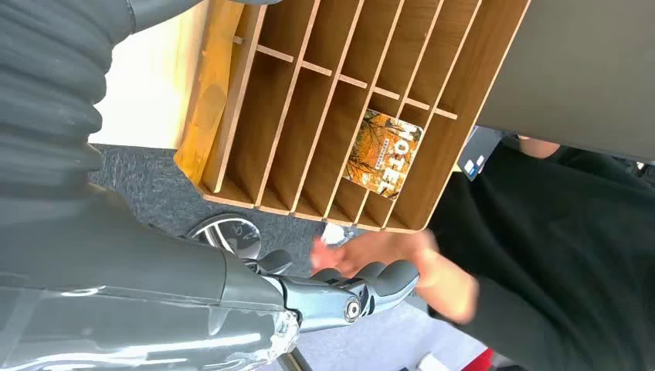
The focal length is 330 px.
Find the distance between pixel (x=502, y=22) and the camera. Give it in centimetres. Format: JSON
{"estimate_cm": 23.2}
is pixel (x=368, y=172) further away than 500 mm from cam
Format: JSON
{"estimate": false}
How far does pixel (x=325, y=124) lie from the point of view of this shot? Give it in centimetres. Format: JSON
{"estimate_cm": 25.3}
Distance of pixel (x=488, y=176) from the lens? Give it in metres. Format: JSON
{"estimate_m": 0.647}
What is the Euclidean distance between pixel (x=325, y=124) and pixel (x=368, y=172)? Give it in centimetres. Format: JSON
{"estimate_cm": 4.9}
